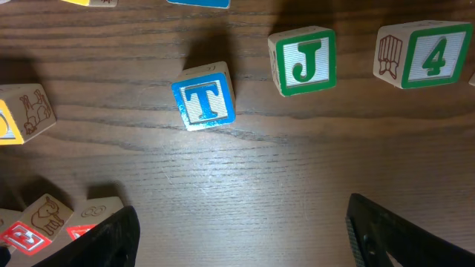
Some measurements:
From the camera's view, which side of the small wooden cube at (202, 86) should you push, right or left, to slide it toward the yellow cube at (27, 115)?
[A] left
[B] right
B
If the small wooden cube at (202, 86) and the yellow cube at (27, 115) swapped places, which one would move leftward in the picture, the yellow cube at (27, 115) or the small wooden cube at (202, 86)?
[A] the small wooden cube
[B] the yellow cube
A
